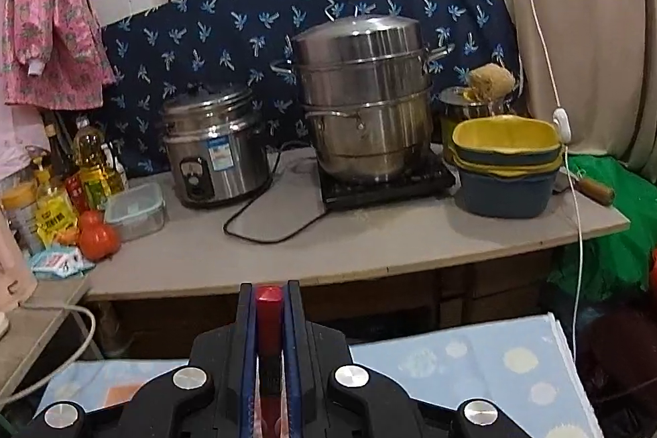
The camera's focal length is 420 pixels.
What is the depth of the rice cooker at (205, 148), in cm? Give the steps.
True size ≈ 22.7 cm
Edge pixels: (167, 156), (260, 139)
Size in the image = √((260 − 167)² + (156 − 139)²) = 95 px
Depth = focal length × true size / size in the image = 420 × 22.7 / 95 = 100.4 cm
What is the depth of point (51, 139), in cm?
105.2
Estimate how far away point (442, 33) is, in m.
0.996
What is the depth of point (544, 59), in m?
0.849
